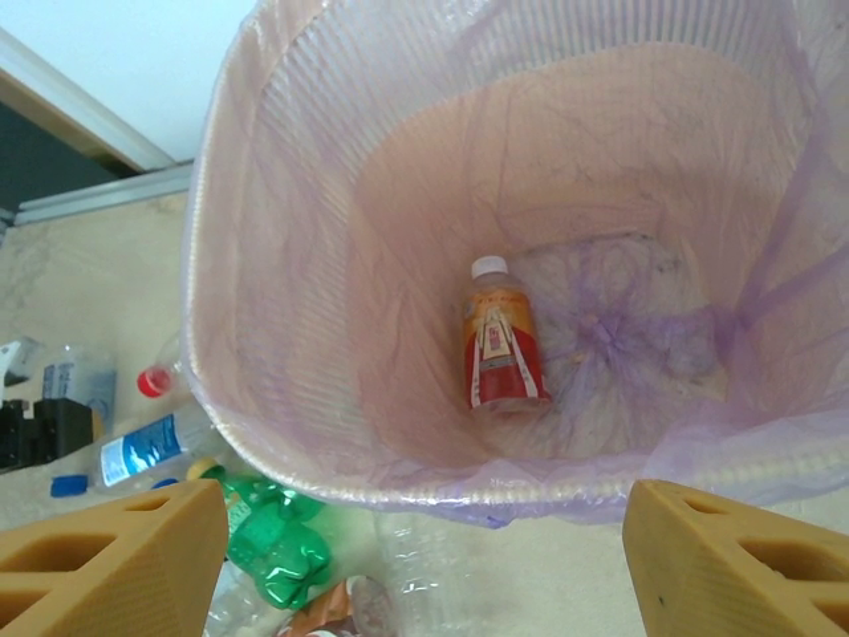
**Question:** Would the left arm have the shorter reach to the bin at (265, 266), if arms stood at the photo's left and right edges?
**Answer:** yes

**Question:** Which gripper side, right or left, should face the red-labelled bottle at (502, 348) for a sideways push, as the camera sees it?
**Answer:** right

